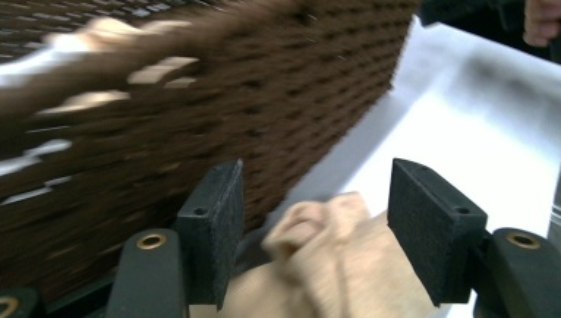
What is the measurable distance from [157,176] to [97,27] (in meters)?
0.264

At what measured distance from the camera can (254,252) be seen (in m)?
0.172

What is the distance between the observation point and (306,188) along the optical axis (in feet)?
0.667

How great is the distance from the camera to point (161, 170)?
0.102 m

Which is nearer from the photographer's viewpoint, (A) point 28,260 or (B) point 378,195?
(A) point 28,260

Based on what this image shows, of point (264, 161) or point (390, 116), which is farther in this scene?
point (390, 116)

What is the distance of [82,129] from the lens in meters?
0.075

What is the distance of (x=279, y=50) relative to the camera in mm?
122

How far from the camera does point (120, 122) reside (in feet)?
0.268

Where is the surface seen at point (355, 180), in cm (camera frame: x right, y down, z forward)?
(5.0, 1.5, 21.1)

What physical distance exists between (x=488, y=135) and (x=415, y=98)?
67 millimetres

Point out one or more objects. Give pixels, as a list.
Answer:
- sock (340, 276)

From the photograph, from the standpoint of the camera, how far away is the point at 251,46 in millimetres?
108

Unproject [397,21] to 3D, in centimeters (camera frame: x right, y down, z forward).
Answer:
(8.1, -9.5, 22.0)

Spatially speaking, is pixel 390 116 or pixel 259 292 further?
pixel 390 116

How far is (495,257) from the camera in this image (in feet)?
0.201

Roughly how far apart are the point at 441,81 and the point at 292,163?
0.216m
